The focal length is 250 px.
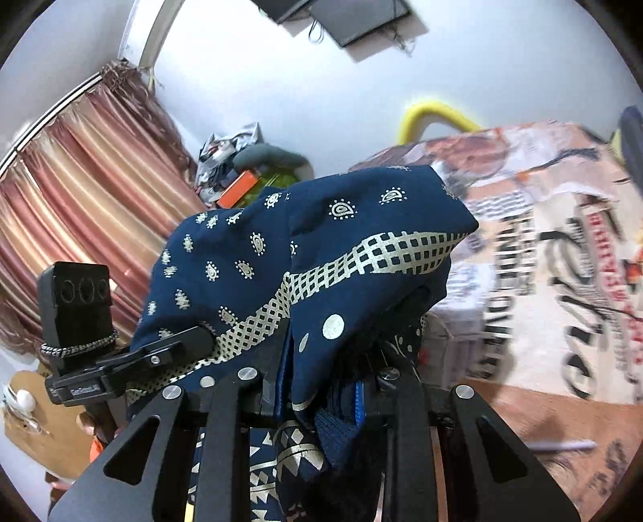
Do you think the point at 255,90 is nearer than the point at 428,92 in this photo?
No

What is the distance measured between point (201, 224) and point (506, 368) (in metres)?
0.320

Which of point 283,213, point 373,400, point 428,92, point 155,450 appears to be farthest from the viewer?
point 428,92

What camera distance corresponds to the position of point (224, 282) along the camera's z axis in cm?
14.9

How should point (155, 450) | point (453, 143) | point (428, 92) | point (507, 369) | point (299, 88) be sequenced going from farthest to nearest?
point (299, 88) > point (428, 92) > point (453, 143) > point (507, 369) > point (155, 450)

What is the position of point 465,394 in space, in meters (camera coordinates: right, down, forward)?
(0.050, 0.042, 0.062)

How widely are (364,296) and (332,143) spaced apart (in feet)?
5.034

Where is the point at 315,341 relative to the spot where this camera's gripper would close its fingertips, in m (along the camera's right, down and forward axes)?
(-0.001, -0.011, -0.047)

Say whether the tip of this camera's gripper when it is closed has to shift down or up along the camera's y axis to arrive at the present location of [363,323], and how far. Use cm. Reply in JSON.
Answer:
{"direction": "up", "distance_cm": 1.8}

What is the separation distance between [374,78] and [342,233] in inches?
50.56

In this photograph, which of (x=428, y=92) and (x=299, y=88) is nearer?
(x=428, y=92)

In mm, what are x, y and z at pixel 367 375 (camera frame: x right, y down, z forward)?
(18, 38, 78)

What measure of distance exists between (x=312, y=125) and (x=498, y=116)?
3.510 feet

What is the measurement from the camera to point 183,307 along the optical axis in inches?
5.83

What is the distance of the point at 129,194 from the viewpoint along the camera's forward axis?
54.91 inches

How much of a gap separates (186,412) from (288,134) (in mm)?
1689

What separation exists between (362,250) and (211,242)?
0.101m

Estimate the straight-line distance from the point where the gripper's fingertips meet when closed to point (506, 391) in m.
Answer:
0.227

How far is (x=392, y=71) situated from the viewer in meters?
0.873

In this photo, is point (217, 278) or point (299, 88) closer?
point (217, 278)

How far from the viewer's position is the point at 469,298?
290 millimetres

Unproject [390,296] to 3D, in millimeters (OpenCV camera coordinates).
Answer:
(26, 11, 81)

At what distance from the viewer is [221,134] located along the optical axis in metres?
1.683

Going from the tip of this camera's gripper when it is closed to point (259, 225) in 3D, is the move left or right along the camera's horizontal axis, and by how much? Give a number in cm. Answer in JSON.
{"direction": "left", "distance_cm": 3.2}

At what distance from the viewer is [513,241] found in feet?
0.964

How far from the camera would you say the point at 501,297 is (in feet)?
0.821

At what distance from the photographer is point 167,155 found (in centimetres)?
162.2
